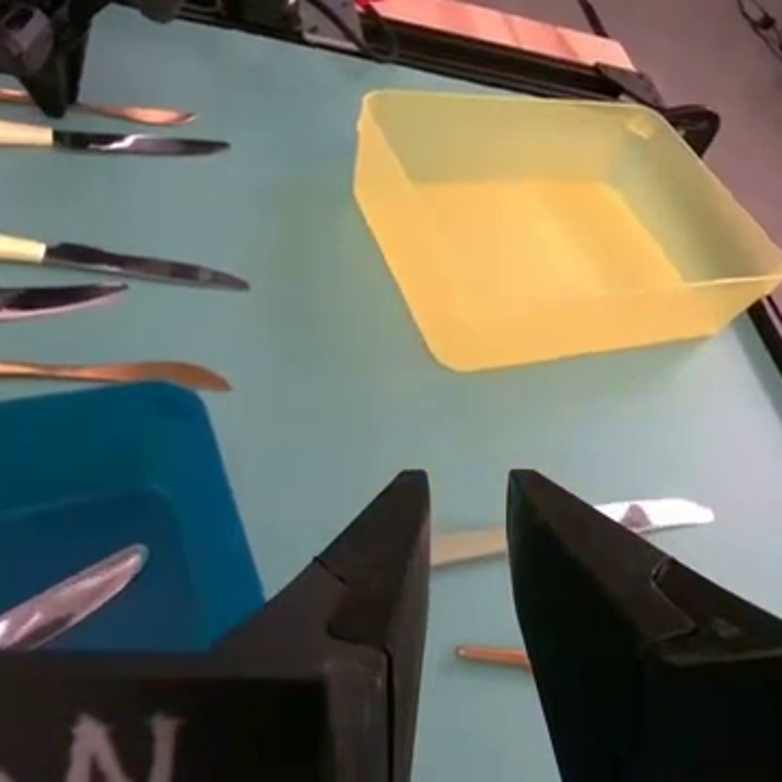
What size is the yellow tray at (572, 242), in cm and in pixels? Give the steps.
Physical size ≈ 27.2 cm
Edges: (372, 231), (763, 231)
Size in pixels = 763 − 372 = 391 px
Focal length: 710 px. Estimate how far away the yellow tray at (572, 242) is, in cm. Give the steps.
Distance = focal length × physical size / size in pixels = 710 × 27.2 / 391 = 49.4 cm
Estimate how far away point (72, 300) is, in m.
0.360
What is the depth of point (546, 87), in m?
0.659
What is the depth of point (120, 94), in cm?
46.8
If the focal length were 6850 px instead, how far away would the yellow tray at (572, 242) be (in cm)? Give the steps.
Distance = focal length × physical size / size in pixels = 6850 × 27.2 / 391 = 476.5 cm
